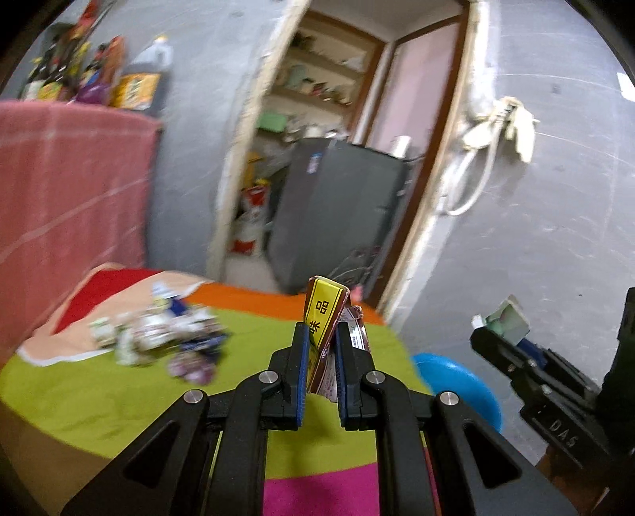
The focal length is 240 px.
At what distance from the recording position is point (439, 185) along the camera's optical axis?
2.632 feet

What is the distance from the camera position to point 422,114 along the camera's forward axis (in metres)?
1.097

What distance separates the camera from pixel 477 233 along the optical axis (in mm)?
758

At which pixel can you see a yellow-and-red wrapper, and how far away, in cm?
[324, 317], 11.8 cm

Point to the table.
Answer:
[99,397]

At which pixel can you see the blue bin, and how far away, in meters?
[456,381], 0.470 meters

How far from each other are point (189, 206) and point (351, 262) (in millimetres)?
844

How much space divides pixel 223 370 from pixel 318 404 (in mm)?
102

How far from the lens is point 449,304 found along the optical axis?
0.847 m

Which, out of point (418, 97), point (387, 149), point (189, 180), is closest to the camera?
point (189, 180)

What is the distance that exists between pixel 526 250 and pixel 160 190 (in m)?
1.101

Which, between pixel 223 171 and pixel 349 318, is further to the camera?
pixel 223 171

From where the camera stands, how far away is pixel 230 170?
0.594 meters

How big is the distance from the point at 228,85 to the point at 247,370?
0.651m

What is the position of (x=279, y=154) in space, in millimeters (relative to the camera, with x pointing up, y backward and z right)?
(778, -1529, -268)

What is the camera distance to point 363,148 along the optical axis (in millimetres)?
1029

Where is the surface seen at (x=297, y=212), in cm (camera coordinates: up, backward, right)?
(27.9, -120.1, -10.9)

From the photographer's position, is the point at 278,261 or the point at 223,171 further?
the point at 278,261

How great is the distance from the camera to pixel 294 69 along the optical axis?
56.23 inches

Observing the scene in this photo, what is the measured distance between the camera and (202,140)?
52.3 centimetres
